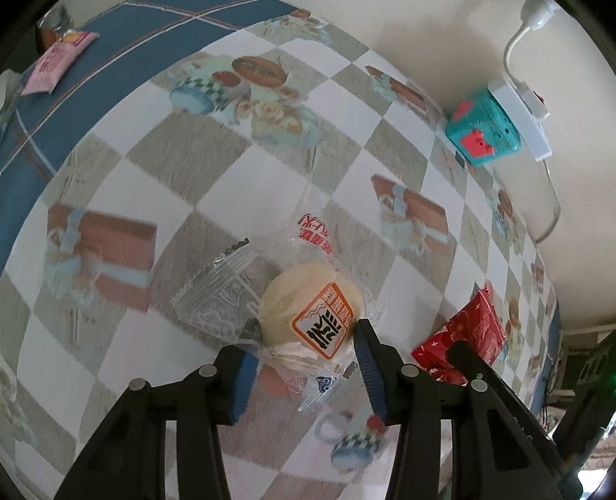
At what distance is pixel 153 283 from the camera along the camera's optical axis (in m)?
0.113

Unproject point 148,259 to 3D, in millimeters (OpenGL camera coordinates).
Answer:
(-89, -4, -115)

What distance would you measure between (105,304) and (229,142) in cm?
12.8

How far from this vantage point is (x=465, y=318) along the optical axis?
0.533ft

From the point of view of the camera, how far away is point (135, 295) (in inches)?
4.25

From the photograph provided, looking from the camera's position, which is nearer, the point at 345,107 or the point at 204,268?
the point at 204,268

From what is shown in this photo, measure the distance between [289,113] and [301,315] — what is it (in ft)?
0.498

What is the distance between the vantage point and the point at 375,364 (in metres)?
0.076

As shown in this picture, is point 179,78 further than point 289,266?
Yes

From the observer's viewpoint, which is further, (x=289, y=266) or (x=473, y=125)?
(x=473, y=125)

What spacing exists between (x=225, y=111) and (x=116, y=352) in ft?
0.567

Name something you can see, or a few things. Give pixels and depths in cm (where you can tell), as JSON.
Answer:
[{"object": "checked tablecloth", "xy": [212, 161], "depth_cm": 13.9}, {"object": "clear-wrapped round cake", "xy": [307, 320]}]

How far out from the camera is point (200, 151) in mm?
137

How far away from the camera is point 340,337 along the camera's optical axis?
102 mm

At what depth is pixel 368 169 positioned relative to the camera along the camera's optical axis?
0.606 ft

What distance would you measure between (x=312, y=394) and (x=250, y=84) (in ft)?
0.765

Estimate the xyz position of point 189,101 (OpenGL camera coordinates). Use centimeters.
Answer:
(-8.7, 11.2, -14.0)

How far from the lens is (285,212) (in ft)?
0.495
